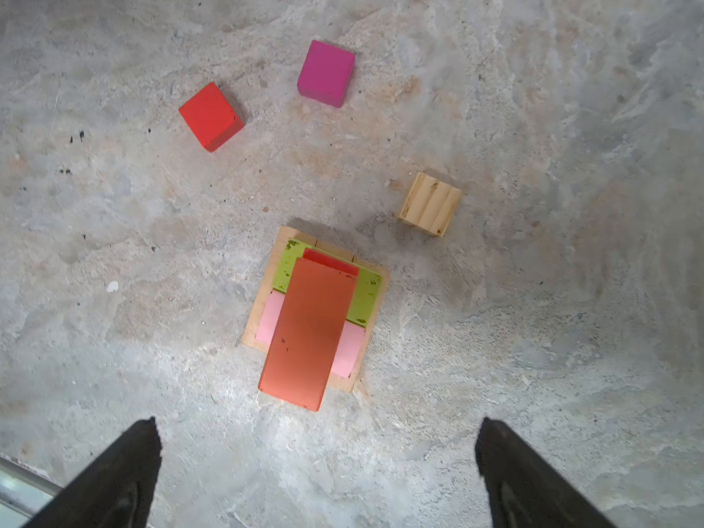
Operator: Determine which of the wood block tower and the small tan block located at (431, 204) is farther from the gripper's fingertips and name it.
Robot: small tan block
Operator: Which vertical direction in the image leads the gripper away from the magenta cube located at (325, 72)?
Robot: down
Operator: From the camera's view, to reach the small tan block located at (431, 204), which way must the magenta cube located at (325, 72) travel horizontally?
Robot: right
